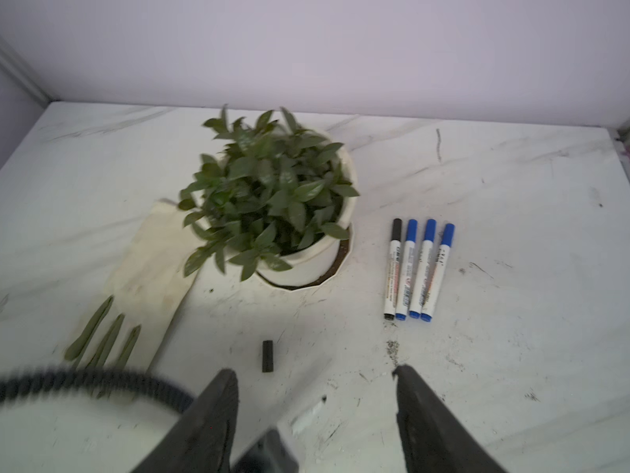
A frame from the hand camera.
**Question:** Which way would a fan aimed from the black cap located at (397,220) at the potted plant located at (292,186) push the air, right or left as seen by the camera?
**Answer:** Left.

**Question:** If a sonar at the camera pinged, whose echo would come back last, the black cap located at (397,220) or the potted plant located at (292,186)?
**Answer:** The black cap.

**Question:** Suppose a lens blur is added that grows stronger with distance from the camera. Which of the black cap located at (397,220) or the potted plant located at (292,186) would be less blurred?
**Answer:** The potted plant.

